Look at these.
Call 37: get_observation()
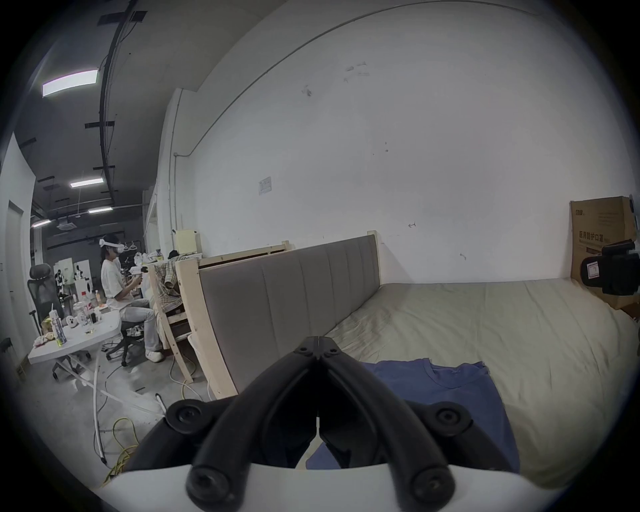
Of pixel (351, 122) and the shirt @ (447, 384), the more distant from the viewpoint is pixel (351, 122).
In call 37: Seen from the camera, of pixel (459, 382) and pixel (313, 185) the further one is pixel (313, 185).
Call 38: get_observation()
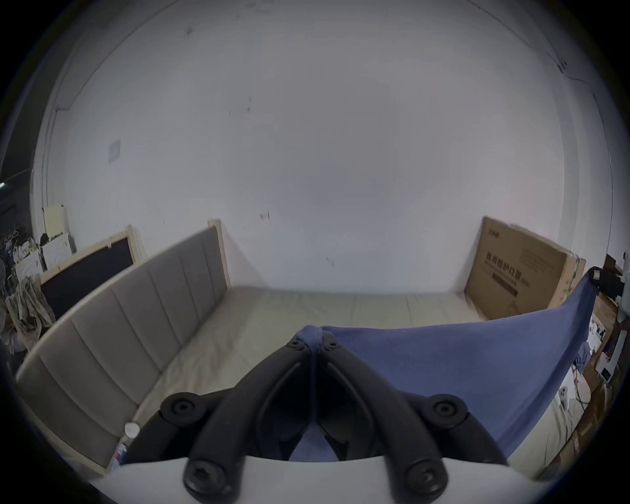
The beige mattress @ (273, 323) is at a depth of 742 mm.
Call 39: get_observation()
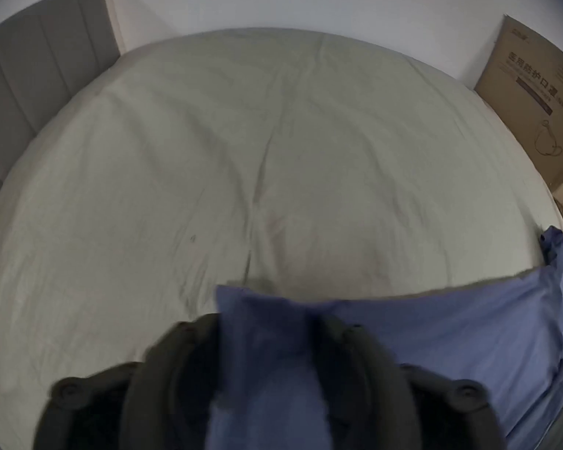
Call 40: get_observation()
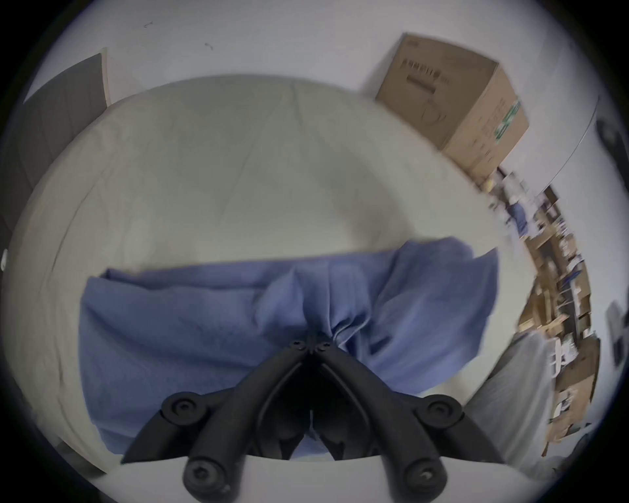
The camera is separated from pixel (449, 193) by 333 mm.
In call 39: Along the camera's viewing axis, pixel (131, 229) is 115 mm out.
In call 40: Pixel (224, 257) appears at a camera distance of 136 mm.
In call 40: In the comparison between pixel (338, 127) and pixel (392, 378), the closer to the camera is pixel (392, 378).
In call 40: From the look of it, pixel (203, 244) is 136 mm from the camera.
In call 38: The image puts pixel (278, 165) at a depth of 775 mm.
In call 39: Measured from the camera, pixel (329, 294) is 104 mm away.
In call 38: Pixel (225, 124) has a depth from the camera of 700 mm.
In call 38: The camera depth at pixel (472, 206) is 761 mm.
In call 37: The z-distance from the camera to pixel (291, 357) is 83 mm.
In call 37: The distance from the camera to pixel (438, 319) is 652 mm.
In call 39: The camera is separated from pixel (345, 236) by 121 mm.
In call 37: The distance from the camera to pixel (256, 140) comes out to 1887 mm.
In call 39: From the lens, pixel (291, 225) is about 122 mm away.
